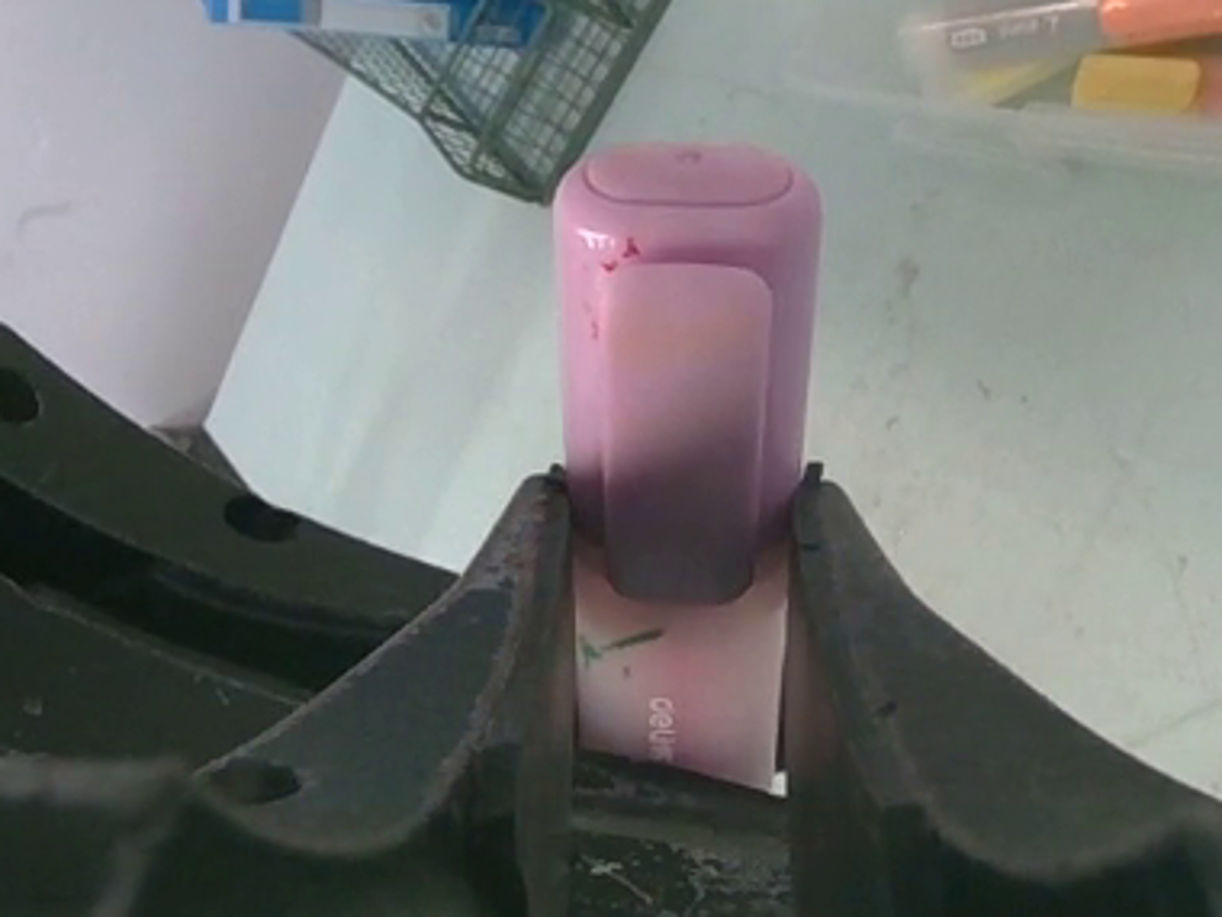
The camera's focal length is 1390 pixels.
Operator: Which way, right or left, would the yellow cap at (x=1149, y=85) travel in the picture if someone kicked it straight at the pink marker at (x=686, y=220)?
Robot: left
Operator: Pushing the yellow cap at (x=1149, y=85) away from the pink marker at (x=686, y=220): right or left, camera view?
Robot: right
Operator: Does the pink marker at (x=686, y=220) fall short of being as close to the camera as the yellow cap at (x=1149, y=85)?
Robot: no
